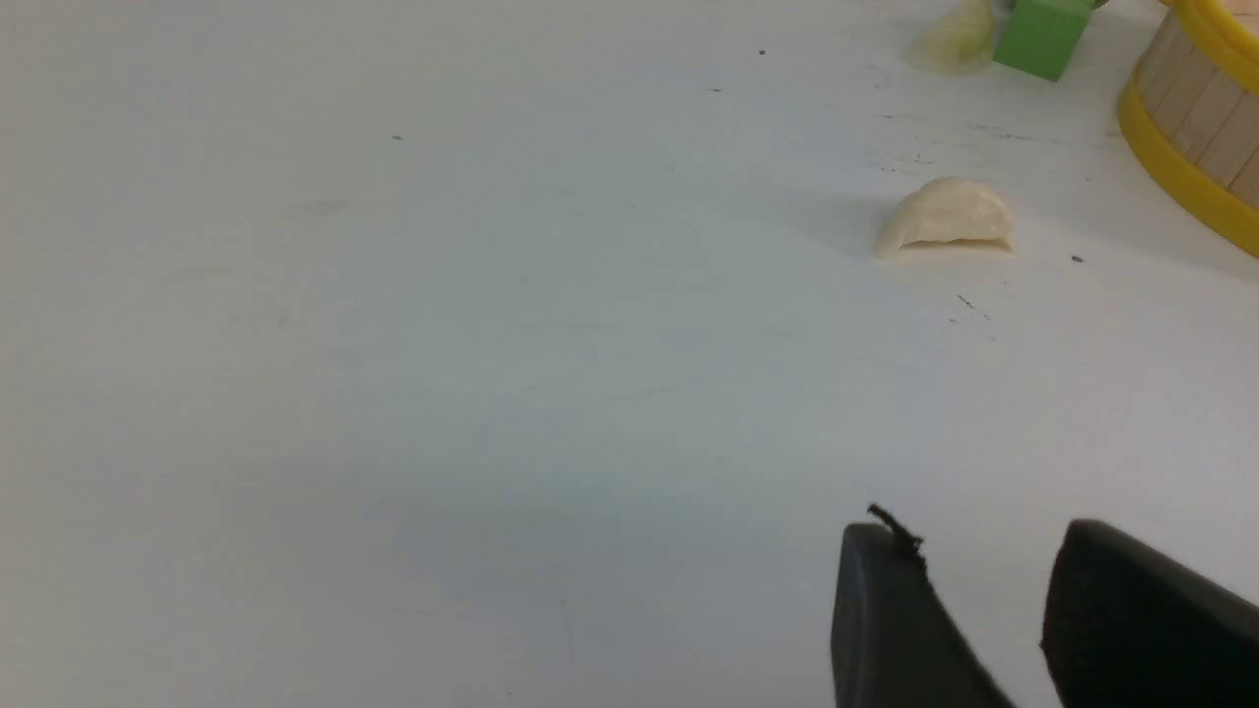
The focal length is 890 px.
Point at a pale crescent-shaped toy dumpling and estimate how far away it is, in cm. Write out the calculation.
Position in the image: (955, 212)
Opposite edges: (890, 218), (1010, 212)
Size in pixels = √((1010 − 890)² + (218 − 212)²) = 120 px
Actual size ≈ 4.8 cm
Depth = focal length × actual size / size in pixels = 890 × 4.8 / 120 = 35.6 cm
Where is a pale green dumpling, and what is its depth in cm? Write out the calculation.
Position in the image: (950, 50)
Opposite edges: (918, 37), (994, 37)
Size in pixels = 994 − 918 = 76 px
Actual size ≈ 3.9 cm
Depth = focal length × actual size / size in pixels = 890 × 3.9 / 76 = 45.7 cm
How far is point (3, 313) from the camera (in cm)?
26.2
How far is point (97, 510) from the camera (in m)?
0.222
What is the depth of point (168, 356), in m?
0.258
